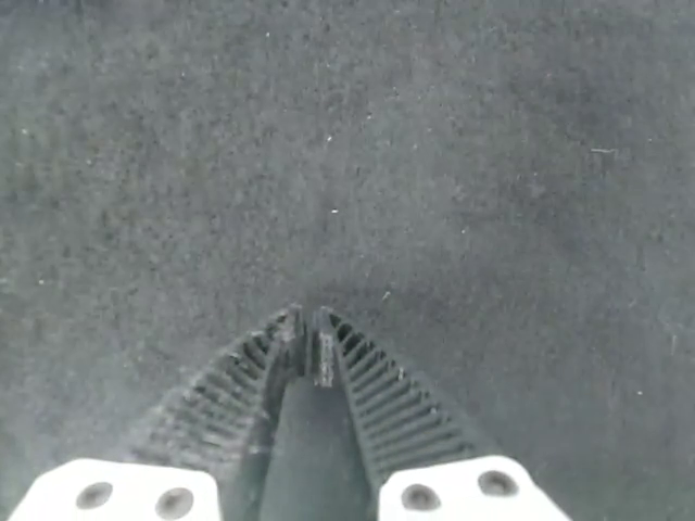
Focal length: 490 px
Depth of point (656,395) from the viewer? Close to 148 millimeters.
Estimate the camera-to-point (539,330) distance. Roughly 145 millimeters from the viewpoint.
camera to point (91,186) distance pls It's 132 millimeters away.
